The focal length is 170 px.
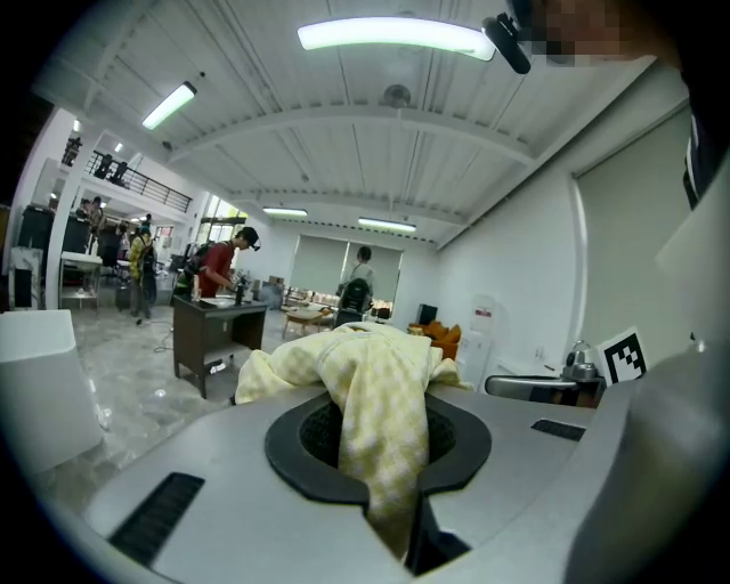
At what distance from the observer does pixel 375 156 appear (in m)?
1.970

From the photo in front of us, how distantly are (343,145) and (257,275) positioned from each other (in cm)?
413.3

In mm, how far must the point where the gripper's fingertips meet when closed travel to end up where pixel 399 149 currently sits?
2471

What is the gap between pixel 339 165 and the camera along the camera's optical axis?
224.9 cm

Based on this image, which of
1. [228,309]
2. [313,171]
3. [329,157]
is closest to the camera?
[228,309]

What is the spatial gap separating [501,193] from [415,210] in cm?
153.0

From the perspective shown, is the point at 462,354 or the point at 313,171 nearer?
the point at 462,354

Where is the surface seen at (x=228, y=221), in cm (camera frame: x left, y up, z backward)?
(431.3, 211.8, -418.4)

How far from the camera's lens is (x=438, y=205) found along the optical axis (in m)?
2.862

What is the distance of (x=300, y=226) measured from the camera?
4.417 metres

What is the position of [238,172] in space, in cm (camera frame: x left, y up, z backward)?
(250.2, 226.0, -242.9)

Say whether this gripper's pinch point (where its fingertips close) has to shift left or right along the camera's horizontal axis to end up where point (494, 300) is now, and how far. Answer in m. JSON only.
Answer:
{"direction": "right", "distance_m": 1.516}

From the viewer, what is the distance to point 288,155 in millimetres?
2046

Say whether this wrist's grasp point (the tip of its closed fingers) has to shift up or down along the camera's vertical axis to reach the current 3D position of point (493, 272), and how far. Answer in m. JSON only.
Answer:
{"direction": "up", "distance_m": 0.325}

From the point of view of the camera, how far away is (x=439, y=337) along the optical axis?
3.033 metres

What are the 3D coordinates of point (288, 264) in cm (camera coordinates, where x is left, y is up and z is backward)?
(221.9, 73.4, -436.5)

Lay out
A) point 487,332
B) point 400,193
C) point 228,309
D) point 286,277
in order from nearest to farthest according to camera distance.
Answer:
1. point 228,309
2. point 487,332
3. point 400,193
4. point 286,277

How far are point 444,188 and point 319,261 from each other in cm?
336.2

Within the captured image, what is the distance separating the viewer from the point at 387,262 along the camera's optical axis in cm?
450.1

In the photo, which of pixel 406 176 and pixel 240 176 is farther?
pixel 240 176

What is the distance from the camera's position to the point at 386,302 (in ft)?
14.882

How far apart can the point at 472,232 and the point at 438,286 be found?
180.1 cm

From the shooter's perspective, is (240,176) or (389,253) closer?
(240,176)

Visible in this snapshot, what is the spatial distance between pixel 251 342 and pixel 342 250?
3296 mm

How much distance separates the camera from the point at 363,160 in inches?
81.49

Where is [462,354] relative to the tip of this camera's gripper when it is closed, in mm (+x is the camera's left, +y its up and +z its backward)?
(-1150, -741, -1847)

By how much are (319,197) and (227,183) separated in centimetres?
220.0
